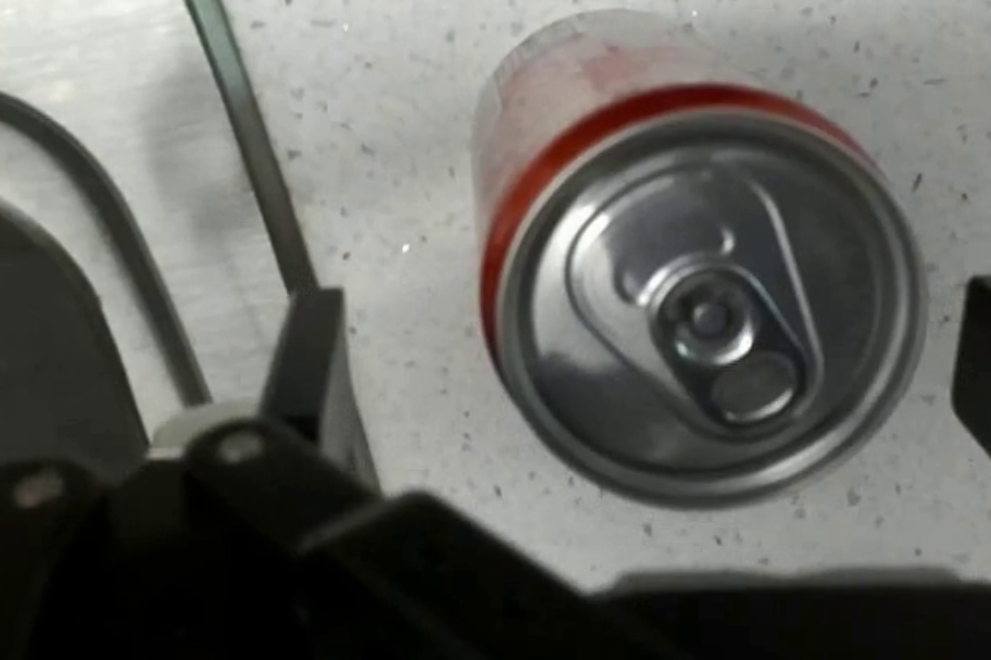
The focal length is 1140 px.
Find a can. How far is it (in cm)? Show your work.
Location: (701, 253)
Opposite edges: (481, 268), (915, 244)
Apparent span = sqrt((915 - 481)^2 + (268 - 244)^2) = 435 px
Physical span ≈ 5.3 cm
Distance = focal length * physical span / apparent span = 1140 * 5.3 / 435 = 13.9 cm
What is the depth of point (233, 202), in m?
0.246
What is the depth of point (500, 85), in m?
0.213
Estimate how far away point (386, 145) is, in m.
0.245
